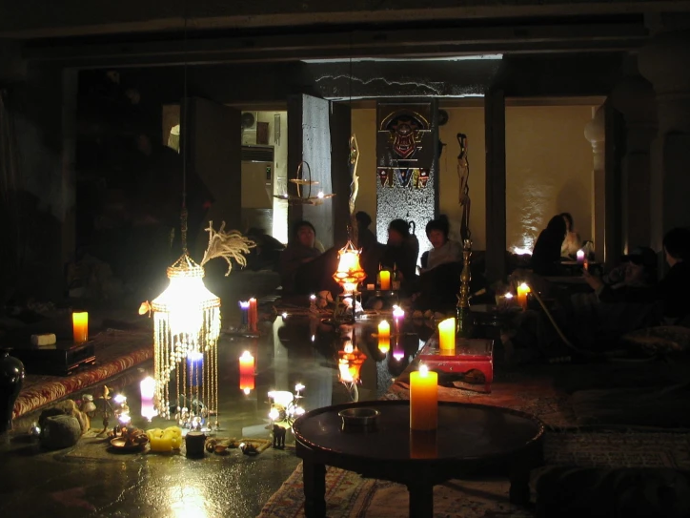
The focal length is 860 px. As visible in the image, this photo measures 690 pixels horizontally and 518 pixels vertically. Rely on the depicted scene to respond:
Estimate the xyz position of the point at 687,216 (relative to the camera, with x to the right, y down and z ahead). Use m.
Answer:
(3.69, -0.46, 9.33)

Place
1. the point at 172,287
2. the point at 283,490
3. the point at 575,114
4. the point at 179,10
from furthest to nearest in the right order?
1. the point at 575,114
2. the point at 179,10
3. the point at 172,287
4. the point at 283,490

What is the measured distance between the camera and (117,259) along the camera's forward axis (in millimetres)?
12505

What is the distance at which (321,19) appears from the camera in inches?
334

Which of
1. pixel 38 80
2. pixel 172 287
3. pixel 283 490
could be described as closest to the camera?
pixel 283 490

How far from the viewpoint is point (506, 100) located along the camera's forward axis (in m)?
13.0

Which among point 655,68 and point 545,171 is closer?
point 655,68

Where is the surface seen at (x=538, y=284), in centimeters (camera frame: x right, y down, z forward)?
(222, 29, 990)

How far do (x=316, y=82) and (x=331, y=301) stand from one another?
397cm

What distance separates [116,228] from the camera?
12.7m

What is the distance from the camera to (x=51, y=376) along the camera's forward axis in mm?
6277

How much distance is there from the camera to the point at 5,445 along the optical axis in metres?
4.95

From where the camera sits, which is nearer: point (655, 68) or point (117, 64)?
point (655, 68)

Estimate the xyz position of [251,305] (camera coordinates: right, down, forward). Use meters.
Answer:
(-0.97, 0.48, 8.88)

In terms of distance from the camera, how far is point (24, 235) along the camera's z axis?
11243 mm

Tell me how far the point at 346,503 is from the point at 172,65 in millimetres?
9289

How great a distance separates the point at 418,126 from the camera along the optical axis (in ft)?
41.4

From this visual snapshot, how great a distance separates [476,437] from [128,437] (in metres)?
2.21

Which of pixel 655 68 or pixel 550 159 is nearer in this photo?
pixel 655 68

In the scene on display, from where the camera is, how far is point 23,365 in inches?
229

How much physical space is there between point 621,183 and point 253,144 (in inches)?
305

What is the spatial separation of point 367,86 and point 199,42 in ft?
9.60

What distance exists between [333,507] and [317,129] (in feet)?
30.5
